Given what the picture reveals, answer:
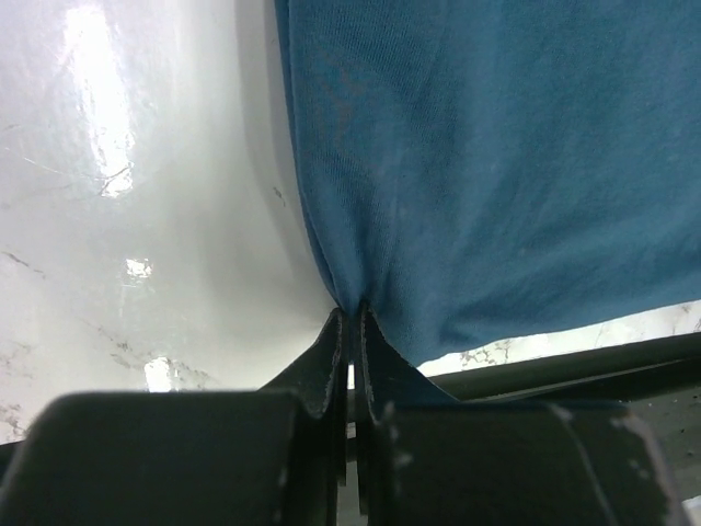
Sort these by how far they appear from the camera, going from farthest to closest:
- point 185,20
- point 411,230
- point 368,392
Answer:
point 411,230, point 185,20, point 368,392

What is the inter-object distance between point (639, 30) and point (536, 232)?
69 millimetres

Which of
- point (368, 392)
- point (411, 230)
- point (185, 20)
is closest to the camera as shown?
point (368, 392)

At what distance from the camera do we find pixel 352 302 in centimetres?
14.4

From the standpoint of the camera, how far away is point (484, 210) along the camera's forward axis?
5.77 inches

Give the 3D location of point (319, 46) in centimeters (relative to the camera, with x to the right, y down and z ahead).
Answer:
(-1.0, -5.6, 11.0)

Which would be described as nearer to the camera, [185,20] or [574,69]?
[185,20]

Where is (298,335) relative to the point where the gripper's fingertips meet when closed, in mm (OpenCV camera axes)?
(-19, 6, 1)

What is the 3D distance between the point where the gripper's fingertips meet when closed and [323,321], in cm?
1.0

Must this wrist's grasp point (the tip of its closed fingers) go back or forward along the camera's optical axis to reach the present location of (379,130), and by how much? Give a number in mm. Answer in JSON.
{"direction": "back", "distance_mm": 23}

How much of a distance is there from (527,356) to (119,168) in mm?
174

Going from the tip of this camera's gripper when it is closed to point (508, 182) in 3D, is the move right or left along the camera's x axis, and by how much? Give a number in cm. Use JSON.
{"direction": "right", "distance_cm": 5.3}

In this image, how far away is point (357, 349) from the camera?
0.106m

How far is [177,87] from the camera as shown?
0.106 m

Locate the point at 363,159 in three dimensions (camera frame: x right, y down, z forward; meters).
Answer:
(0.002, -0.031, 0.128)

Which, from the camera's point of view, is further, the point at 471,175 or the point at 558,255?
the point at 558,255

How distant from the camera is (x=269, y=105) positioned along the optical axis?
114 mm

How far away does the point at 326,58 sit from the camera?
0.112m

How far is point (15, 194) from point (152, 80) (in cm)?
4.5

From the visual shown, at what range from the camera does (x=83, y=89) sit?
3.96 inches

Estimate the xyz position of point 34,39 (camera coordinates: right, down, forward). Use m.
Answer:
(-0.071, -0.050, 0.094)

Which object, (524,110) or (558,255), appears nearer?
(524,110)

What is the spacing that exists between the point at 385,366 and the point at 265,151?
68 mm

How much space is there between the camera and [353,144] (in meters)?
0.125

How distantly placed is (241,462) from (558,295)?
168mm

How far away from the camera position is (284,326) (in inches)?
5.78

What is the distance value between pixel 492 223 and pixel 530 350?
0.073 metres
